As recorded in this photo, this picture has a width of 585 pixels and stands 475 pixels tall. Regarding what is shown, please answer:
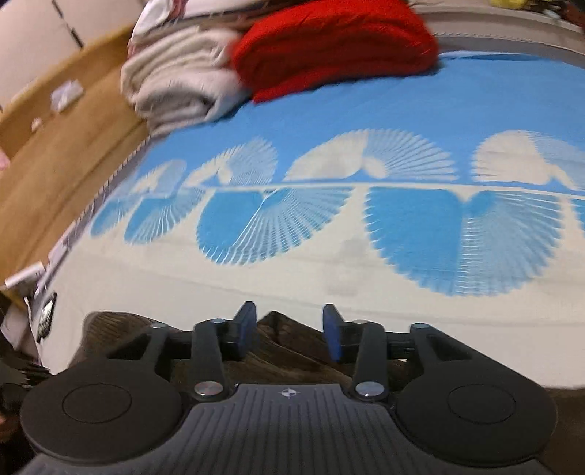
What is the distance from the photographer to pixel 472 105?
39.0 centimetres

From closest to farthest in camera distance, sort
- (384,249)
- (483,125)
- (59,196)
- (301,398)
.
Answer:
(301,398) < (384,249) < (483,125) < (59,196)

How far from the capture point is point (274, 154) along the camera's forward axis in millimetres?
517

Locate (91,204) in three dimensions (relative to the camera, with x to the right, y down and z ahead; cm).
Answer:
(-82.1, -16.9, 90.1)

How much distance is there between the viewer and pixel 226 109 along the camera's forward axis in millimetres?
818

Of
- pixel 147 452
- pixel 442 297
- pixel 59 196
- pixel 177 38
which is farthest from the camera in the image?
pixel 59 196

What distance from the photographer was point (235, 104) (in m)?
0.823

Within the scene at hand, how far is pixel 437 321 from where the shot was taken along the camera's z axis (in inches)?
8.70

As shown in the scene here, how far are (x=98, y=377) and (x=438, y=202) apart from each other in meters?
0.350

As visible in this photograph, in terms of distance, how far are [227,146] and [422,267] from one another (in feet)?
1.783

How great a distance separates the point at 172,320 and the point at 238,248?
0.141m

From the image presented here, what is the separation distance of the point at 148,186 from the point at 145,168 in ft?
0.632

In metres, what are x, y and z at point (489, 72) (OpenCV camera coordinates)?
(0.499, -0.438, 0.446)

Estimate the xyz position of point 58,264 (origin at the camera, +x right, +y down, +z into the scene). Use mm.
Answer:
(-833, 67, 715)

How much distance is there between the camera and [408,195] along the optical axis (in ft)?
1.068

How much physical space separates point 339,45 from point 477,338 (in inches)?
27.46

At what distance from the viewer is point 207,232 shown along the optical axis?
17.43 inches

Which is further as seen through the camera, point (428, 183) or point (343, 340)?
point (428, 183)

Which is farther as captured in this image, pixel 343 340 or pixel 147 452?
pixel 343 340

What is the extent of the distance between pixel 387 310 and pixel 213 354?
21.3 cm

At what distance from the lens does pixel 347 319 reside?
0.856ft

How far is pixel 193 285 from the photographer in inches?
14.74

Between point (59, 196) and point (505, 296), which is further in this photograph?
point (59, 196)
